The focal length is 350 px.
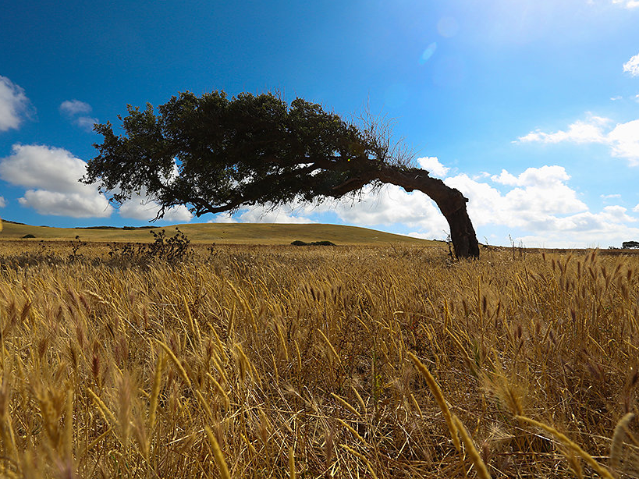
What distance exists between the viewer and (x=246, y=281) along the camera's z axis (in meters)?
3.94

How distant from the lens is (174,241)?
956cm

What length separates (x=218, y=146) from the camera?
10.4 meters

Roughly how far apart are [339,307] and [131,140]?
9377 mm

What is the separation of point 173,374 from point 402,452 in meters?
0.91

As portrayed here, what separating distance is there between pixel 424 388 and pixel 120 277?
3431mm

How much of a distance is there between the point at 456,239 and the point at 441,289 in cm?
841

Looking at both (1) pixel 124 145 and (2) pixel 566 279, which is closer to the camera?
(2) pixel 566 279

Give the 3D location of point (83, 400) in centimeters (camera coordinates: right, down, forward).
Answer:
(-92, 63, 128)

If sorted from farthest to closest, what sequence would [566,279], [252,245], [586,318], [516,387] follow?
[252,245], [566,279], [586,318], [516,387]

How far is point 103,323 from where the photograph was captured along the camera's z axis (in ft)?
6.32

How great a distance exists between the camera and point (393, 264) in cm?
596

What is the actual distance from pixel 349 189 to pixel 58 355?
36.1ft

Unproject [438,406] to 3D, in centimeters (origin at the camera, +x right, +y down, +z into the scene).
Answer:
(52, 74, 158)

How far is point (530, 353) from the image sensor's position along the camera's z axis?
1.80 metres

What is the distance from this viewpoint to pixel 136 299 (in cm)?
234

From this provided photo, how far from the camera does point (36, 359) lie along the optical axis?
1115 mm

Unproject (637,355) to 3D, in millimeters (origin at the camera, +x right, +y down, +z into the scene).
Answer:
(1454, 532, 1707)

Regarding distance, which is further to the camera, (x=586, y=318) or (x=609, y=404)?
(x=586, y=318)

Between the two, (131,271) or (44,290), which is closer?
(44,290)

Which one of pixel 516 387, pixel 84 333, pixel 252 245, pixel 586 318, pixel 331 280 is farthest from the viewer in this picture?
pixel 252 245

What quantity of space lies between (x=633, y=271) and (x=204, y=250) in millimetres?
13684

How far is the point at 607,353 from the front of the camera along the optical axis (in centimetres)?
197
